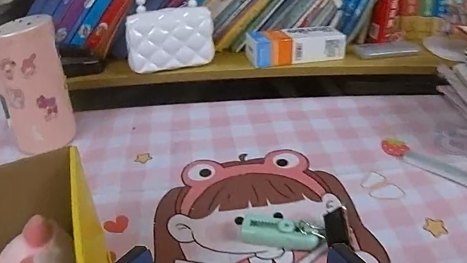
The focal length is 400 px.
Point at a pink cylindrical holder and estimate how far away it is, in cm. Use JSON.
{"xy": [30, 83], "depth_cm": 42.2}
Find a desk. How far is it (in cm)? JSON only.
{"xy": [350, 128], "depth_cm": 51.8}
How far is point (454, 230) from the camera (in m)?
0.36
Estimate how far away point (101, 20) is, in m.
0.58
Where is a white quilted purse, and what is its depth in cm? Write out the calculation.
Position in the image: (170, 37)
Edges: (125, 25), (211, 15)
Size in pixels = sqrt((211 - 125)^2 + (25 - 15)^2) = 87 px
Actual size: about 12.2 cm
Distance = focal length * actual size / size in pixels = 400 * 12.2 / 87 = 56.1 cm
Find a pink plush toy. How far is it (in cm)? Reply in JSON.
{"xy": [38, 247], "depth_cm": 24.5}
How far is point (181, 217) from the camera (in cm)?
38.5
